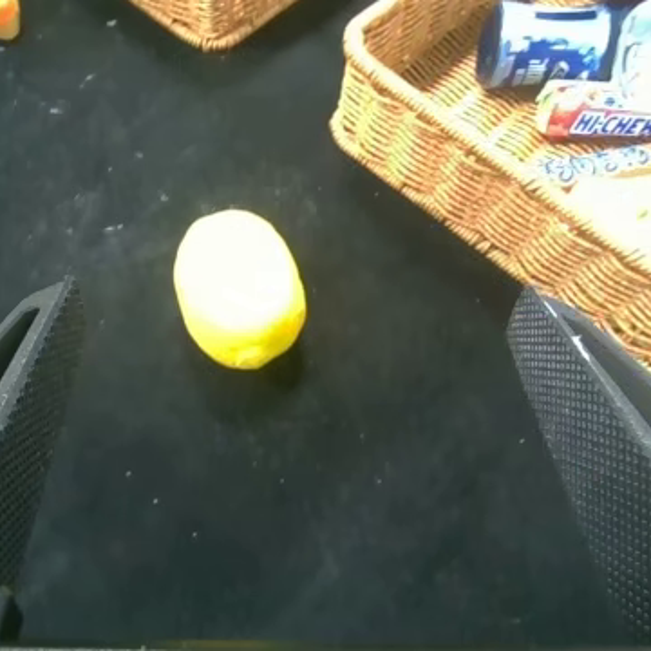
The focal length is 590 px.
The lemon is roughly 59mm across.
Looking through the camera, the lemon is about 271mm away.
